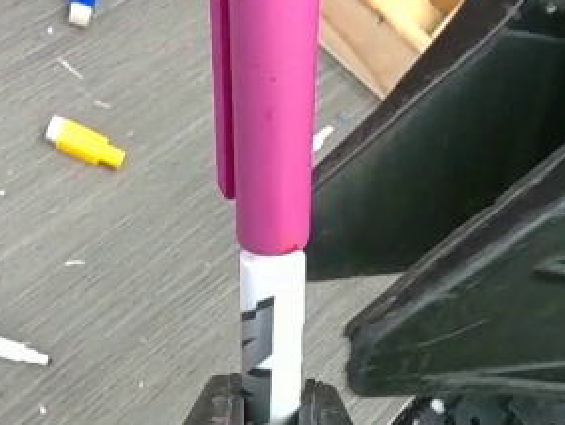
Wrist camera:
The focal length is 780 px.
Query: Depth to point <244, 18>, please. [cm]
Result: 10.0 cm
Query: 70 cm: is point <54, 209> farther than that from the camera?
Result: no
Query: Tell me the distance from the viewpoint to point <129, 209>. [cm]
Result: 41.8 cm
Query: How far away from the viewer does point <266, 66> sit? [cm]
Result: 10.2 cm
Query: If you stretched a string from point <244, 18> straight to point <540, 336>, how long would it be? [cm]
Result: 7.5 cm
